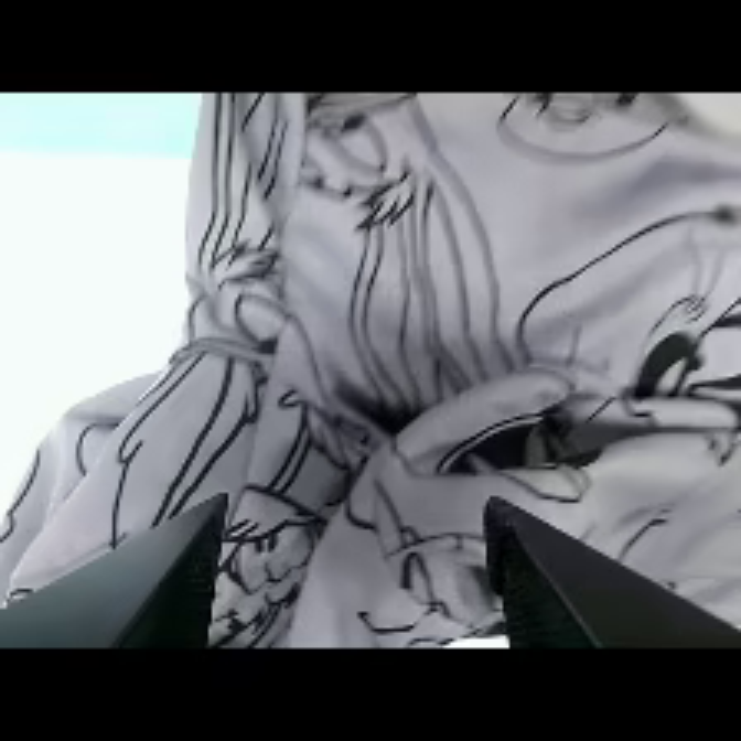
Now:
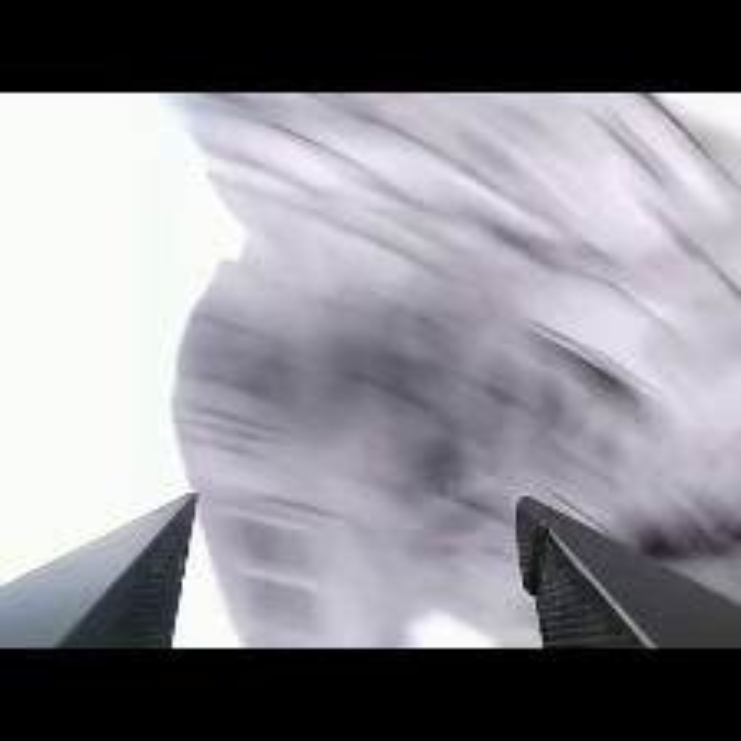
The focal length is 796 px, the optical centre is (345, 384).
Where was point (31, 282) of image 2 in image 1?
out of view
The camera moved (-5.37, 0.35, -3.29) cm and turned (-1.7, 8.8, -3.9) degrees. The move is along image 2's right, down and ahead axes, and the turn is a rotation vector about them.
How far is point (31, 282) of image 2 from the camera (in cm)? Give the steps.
In image 1: out of view, so can't triangulate
Depth by eye ≈ 29.2 cm
